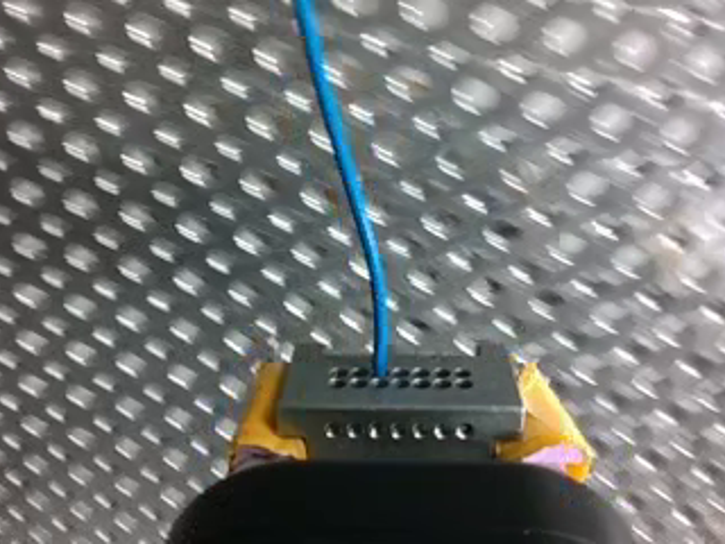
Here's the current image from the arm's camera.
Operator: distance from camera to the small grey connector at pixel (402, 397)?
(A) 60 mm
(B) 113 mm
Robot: B
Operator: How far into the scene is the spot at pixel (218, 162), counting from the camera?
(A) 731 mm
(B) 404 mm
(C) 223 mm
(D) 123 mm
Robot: C
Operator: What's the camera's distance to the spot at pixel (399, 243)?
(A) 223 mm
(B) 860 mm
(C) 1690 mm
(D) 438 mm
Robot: A
